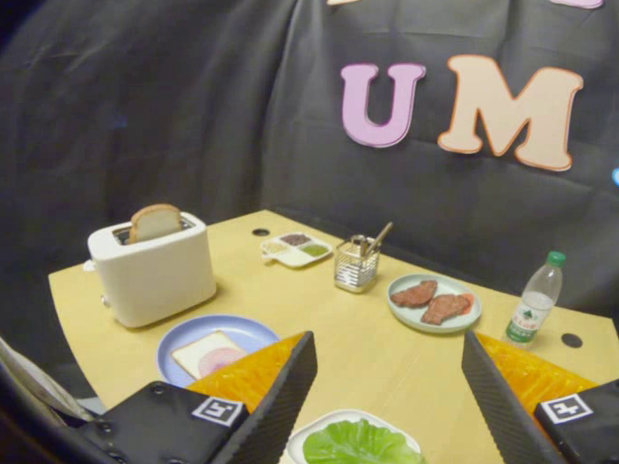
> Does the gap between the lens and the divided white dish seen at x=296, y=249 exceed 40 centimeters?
yes
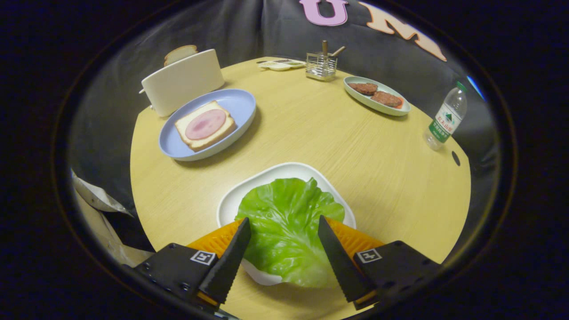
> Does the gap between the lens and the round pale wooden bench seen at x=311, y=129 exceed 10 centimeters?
yes
